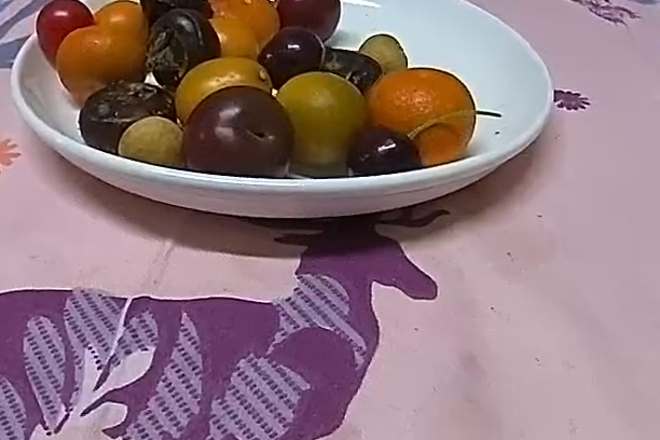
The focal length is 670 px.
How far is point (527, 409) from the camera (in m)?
0.187
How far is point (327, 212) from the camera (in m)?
0.228
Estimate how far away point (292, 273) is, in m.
0.231
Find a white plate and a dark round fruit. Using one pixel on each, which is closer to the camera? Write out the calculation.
White plate: pixel (448, 33), depth ≈ 35.1 cm
Dark round fruit: pixel (237, 131), depth ≈ 22.9 cm
Depths: 22.9 < 35.1
Closer: dark round fruit
